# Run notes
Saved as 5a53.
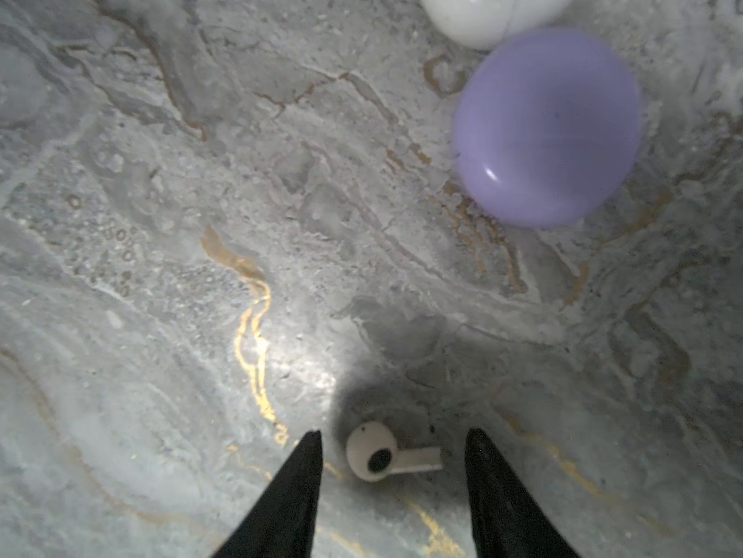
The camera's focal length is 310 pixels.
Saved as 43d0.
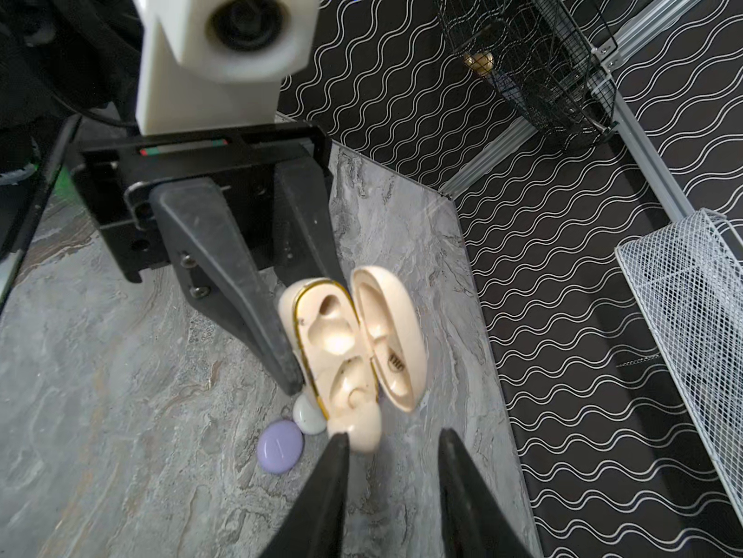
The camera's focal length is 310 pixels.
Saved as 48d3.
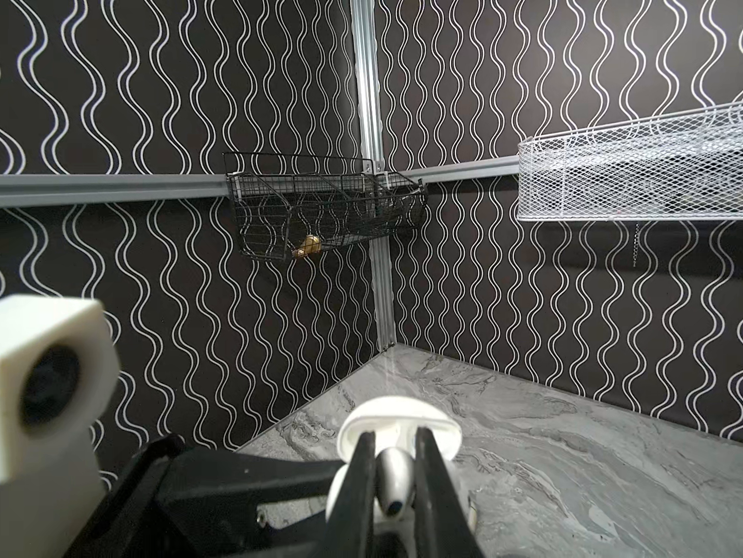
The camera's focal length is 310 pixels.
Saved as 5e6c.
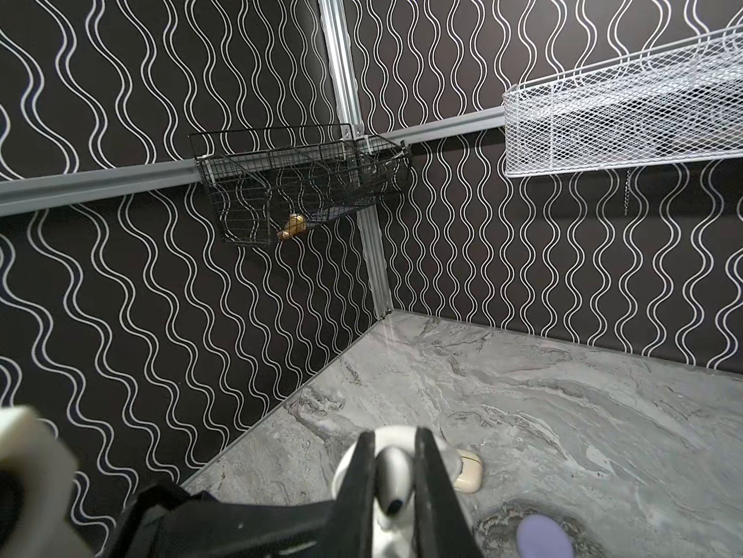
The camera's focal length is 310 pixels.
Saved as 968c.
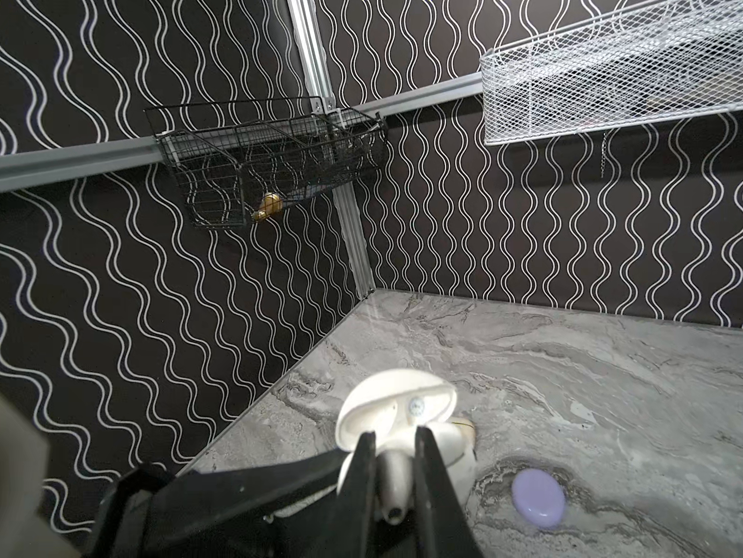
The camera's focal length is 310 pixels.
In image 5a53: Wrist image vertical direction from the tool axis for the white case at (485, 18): Up
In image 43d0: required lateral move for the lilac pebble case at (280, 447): Left
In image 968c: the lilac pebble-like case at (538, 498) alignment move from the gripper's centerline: Right 14.5 centimetres, then down 23.8 centimetres
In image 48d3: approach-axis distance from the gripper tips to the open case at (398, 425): 1.6 centimetres
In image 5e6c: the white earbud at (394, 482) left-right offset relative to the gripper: Right 0.1 centimetres
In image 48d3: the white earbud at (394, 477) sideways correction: Right 0.1 centimetres
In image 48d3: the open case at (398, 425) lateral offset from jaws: Right 0.3 centimetres
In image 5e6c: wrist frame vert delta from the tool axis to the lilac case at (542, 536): Down 26.1 centimetres
